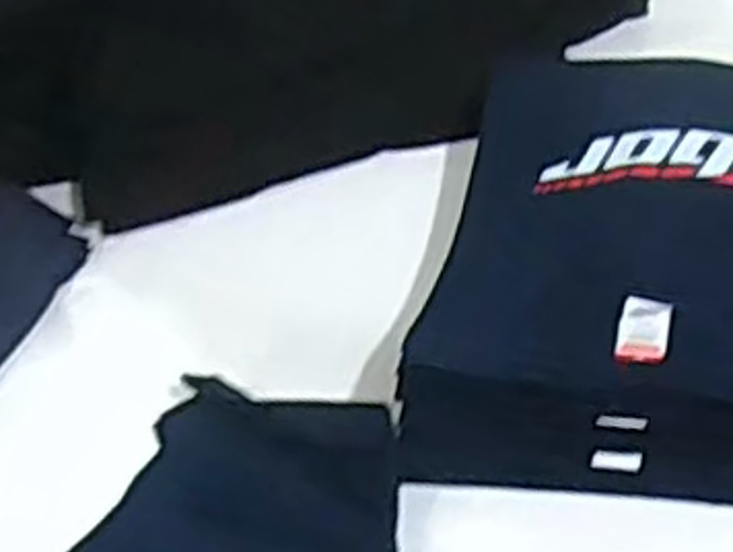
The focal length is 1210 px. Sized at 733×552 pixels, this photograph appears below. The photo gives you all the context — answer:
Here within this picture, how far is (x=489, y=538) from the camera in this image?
0.765 meters

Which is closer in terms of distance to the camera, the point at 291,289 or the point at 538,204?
the point at 538,204

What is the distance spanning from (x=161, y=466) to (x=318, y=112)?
385 mm

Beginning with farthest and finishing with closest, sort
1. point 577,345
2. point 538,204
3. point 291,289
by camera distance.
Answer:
point 291,289 → point 538,204 → point 577,345

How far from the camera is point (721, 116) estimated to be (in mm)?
876

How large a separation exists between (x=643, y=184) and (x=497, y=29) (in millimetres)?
271

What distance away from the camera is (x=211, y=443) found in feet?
2.757

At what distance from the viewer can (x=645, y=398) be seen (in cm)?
75.9

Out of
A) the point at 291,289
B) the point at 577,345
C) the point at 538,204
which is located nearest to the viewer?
the point at 577,345

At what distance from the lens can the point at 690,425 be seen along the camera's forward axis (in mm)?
751

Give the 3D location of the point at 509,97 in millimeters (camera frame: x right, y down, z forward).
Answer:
(112, -140, 938)

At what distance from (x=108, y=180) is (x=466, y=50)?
329mm

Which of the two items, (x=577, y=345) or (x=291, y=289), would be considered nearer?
(x=577, y=345)

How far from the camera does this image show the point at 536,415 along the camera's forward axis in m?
0.779

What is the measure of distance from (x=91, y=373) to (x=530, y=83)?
0.396 metres

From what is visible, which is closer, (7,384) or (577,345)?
(577,345)

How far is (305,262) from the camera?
101.5 centimetres

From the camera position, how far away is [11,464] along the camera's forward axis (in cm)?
89.1

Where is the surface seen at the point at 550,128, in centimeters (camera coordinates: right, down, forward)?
(14.2, -11.4, 91.9)

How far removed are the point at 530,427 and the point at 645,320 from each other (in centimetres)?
10.2

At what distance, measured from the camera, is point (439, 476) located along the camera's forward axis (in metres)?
0.800

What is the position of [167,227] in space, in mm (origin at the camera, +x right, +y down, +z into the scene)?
(-166, -42, 1058)

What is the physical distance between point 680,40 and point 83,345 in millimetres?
559
